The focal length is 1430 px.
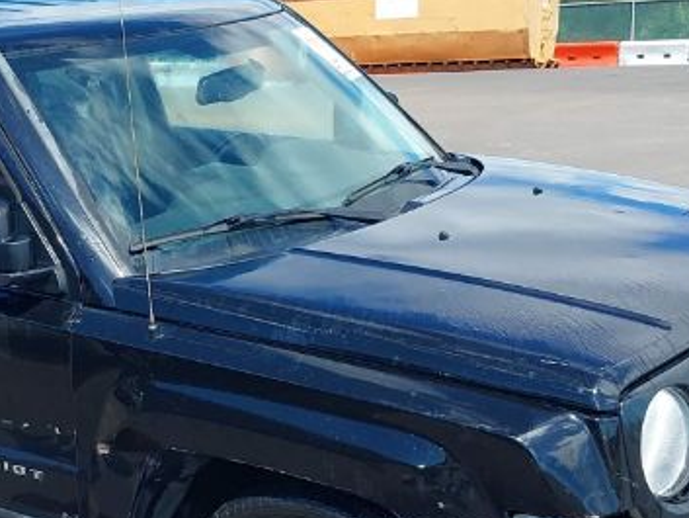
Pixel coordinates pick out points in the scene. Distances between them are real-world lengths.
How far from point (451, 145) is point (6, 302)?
573 inches

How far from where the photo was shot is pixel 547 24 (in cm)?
3574

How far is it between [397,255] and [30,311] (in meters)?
1.00

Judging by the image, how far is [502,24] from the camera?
3450 centimetres

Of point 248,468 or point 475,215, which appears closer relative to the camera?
point 248,468

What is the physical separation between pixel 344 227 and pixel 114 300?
0.75 m

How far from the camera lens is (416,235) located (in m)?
4.03

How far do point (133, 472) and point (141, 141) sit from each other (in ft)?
3.33

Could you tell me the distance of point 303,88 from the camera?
4943 mm

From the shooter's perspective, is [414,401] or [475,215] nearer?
[414,401]

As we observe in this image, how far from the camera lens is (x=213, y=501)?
3.73 metres

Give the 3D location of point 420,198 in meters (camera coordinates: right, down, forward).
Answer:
(0.23, -0.18, 4.51)

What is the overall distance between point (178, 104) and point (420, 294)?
4.26 ft

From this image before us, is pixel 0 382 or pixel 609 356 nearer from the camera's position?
pixel 609 356

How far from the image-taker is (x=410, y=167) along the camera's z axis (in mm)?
4860

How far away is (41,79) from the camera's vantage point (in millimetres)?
4092

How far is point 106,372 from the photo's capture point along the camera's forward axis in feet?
12.1

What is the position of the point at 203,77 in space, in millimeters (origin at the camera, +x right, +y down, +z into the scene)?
(-453, -582, 4638)

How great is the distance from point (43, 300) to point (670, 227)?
1810mm

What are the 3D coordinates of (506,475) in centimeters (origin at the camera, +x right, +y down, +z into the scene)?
(35, 47, 314)

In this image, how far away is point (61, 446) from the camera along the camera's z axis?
3.88 meters
